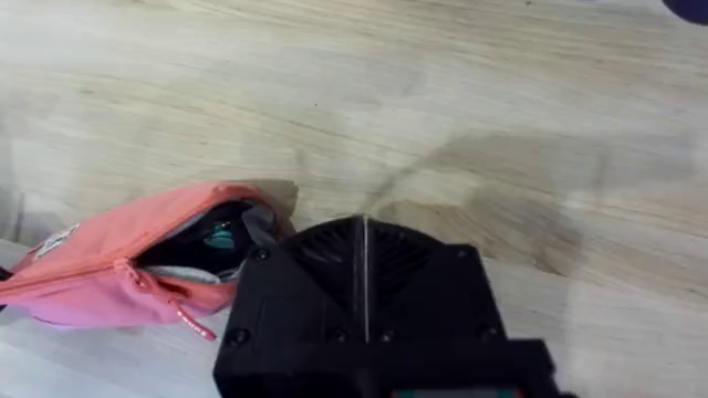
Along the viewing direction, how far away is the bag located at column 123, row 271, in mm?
Roughly 236mm.
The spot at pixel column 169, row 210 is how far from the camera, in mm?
The camera is 243mm from the spot at pixel column 169, row 210.
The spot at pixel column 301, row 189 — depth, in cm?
Somewhere near 31.0cm.
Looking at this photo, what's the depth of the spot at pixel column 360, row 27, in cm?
Estimated at 30.2cm.
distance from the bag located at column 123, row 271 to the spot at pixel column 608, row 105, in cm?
I'd say 32.3cm.
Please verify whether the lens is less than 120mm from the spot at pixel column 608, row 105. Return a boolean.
False
